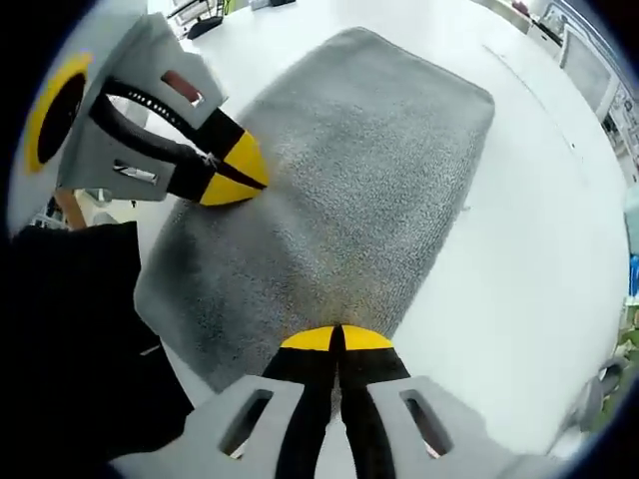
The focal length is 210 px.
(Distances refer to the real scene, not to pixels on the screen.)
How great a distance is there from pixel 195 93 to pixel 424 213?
0.145 metres

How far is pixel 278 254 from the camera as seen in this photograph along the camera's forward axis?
0.422 feet

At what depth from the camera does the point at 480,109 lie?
0.477 ft

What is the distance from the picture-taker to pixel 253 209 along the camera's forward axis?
136 mm

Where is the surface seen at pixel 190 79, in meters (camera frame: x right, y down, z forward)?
(-0.061, -0.066, 0.057)

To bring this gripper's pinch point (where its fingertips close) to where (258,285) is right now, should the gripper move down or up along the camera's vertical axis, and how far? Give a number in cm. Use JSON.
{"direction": "up", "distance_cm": 2.1}

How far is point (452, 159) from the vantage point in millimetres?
133

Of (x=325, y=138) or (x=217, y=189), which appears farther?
(x=325, y=138)

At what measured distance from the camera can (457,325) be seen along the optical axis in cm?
11.6

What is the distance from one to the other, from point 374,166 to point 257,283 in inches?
4.29

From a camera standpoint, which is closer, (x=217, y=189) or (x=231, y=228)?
(x=217, y=189)

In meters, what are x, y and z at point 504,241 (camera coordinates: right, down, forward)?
(0.135, 0.008, 0.123)

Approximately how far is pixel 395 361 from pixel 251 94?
0.787 ft

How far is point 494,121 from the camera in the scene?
0.471 feet

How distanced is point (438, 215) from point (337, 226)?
6.7 centimetres

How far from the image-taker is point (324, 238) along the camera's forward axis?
129 millimetres

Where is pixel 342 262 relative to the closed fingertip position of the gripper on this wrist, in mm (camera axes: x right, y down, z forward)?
(-4, -37, -3)

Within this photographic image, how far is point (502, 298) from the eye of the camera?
0.378 feet

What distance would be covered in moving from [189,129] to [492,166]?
8.46 inches

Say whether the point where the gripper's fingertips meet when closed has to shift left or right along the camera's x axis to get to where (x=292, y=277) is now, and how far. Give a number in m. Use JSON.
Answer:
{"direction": "left", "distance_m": 0.035}

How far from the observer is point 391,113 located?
143mm

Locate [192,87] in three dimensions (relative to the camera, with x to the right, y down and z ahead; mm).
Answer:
(-61, -64, 61)

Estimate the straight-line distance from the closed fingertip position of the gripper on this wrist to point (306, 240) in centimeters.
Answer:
5.7

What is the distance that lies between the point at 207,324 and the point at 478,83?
363 mm
